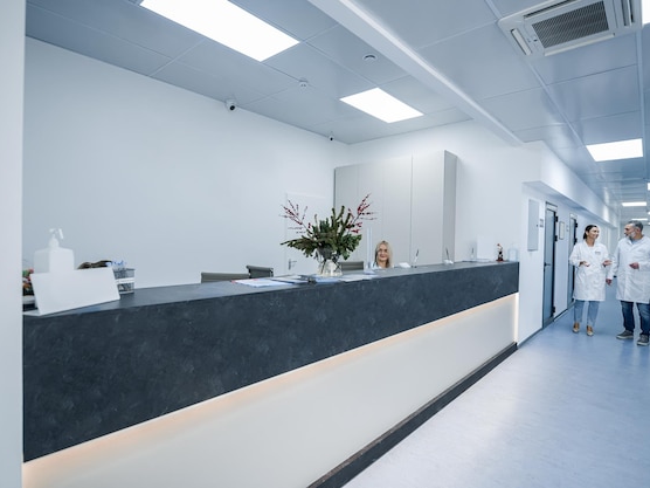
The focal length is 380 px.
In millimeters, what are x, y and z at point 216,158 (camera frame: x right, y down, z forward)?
(-1320, -1039, 4589)

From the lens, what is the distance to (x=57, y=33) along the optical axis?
3.10 meters

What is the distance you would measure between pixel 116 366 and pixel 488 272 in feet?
12.2

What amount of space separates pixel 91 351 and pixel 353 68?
326 centimetres

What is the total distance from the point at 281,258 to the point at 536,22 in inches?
152

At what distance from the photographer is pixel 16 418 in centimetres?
103

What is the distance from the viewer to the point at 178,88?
419 centimetres

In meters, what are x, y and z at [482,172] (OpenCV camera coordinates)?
(2.16, -0.98, 5.28)

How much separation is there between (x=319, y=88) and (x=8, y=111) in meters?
3.42

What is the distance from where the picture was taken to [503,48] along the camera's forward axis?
9.48ft

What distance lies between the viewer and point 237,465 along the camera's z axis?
1.70 meters

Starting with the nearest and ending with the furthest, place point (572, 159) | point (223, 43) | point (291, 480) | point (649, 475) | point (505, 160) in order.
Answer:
point (291, 480) < point (649, 475) < point (223, 43) < point (505, 160) < point (572, 159)

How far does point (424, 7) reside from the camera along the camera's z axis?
2.39 metres

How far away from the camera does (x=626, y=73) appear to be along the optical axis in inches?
128

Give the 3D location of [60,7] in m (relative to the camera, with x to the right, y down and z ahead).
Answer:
(-1.96, -1.75, 2.76)

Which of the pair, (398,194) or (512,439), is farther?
(398,194)

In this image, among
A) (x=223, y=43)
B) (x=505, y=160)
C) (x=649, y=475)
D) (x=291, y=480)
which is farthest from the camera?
(x=505, y=160)

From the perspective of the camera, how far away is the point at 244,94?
4.34 meters

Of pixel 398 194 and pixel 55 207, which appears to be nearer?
pixel 55 207

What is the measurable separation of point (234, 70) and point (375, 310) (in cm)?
280

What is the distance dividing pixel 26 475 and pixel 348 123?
5001mm

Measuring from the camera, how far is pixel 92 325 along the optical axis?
3.85 feet

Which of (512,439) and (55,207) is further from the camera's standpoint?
(55,207)
